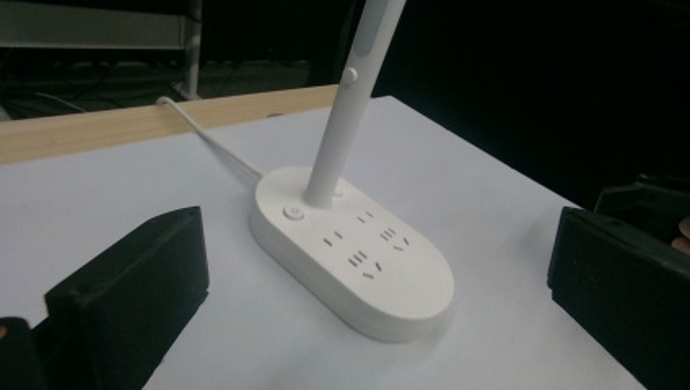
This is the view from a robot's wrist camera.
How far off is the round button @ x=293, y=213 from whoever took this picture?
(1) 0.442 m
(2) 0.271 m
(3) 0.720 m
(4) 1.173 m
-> 2
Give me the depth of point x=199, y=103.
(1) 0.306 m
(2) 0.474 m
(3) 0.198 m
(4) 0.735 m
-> 2
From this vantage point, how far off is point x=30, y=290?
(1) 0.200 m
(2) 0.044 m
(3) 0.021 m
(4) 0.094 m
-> 1
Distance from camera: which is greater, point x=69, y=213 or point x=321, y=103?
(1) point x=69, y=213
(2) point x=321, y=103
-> 2
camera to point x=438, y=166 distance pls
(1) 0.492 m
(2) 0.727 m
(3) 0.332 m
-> 1
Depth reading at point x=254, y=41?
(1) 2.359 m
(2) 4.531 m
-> 1
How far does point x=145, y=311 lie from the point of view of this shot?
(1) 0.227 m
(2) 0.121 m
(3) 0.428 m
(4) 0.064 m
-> 4
